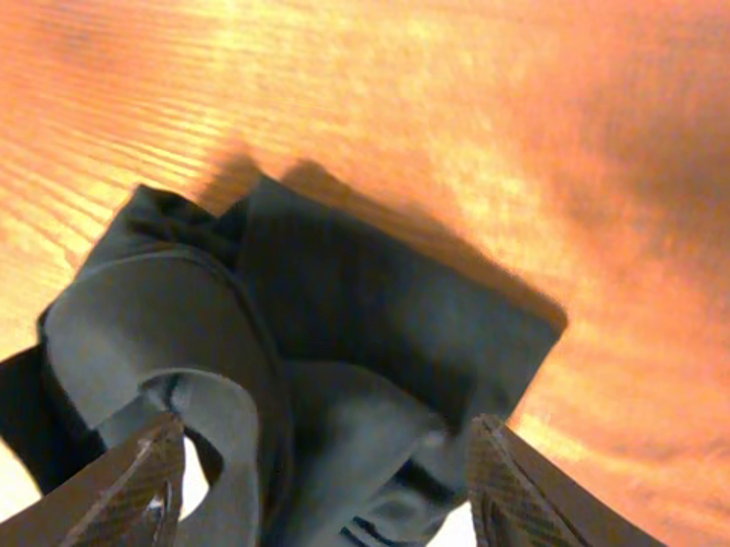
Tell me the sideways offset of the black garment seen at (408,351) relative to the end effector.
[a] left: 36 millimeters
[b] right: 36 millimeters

b

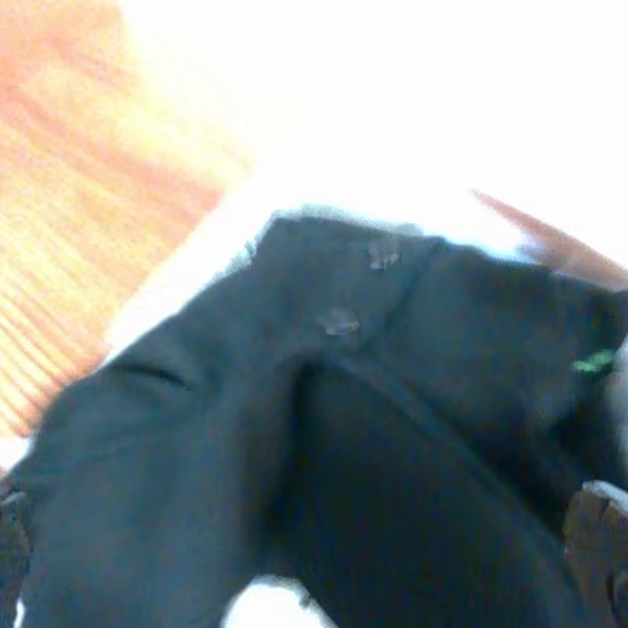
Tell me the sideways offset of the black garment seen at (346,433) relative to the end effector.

Right: 14 millimeters.

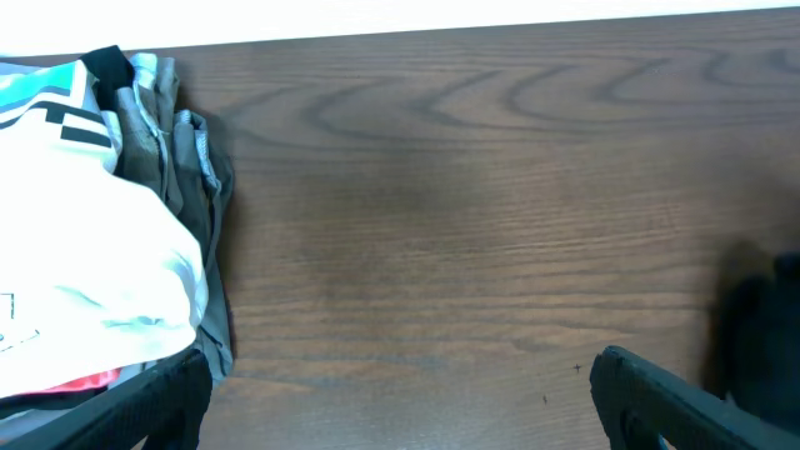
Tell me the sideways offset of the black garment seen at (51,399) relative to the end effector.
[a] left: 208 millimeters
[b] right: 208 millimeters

a

